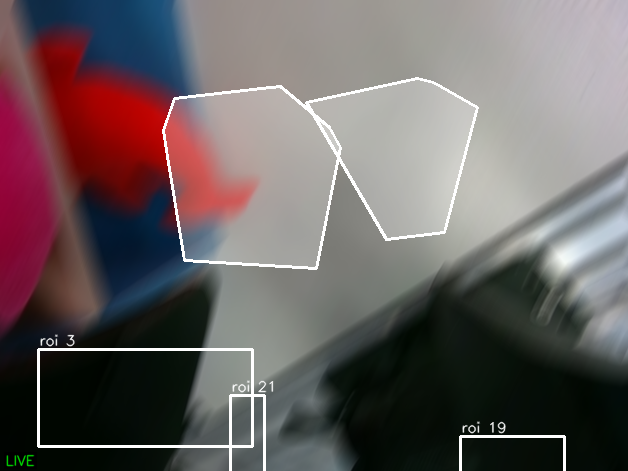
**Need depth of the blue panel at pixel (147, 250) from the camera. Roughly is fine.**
284 millimeters.

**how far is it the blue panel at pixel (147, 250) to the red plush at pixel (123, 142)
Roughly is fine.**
88 millimeters.

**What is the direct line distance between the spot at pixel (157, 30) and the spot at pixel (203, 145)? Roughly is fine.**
86 millimeters.

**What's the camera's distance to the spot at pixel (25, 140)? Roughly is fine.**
139 millimeters.

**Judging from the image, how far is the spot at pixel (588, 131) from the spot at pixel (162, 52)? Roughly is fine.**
285 millimeters.

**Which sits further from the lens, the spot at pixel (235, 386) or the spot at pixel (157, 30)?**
The spot at pixel (235, 386).

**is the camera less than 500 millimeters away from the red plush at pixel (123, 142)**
Yes.

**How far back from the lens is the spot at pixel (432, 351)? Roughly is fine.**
254 millimeters.

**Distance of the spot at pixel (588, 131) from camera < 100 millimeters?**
No.

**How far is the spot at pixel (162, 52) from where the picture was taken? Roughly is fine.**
263 millimeters.

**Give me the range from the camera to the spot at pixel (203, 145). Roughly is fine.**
257 millimeters.

